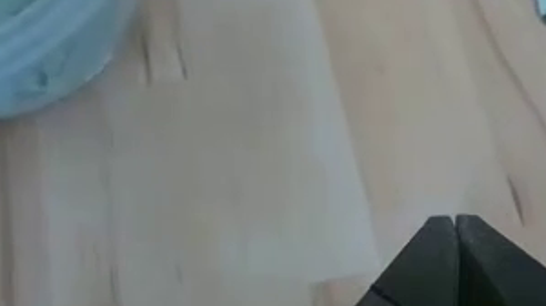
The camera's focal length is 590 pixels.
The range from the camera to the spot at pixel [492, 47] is 0.183 m.
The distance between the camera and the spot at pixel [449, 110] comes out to 0.177 m.
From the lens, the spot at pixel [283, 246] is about 0.170 m away.
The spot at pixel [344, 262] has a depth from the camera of 0.166 m.
